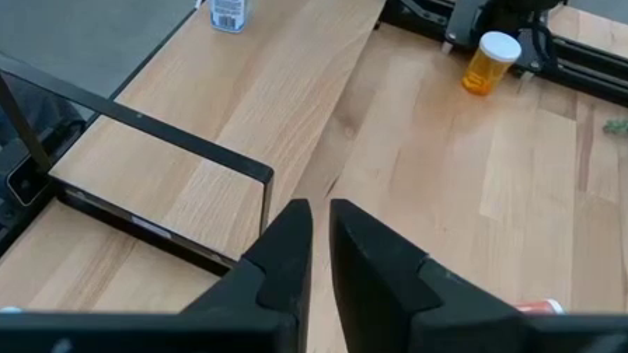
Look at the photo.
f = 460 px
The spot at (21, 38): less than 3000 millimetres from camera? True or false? true
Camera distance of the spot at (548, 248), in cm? About 46.7 centimetres from the camera.
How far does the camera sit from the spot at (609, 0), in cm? Close to 221.7 centimetres.
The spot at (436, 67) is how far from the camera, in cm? Its depth is about 59.0 centimetres.
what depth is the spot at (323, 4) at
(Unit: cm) Roughly 56.3 centimetres from the viewpoint.
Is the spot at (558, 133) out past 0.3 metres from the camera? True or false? true
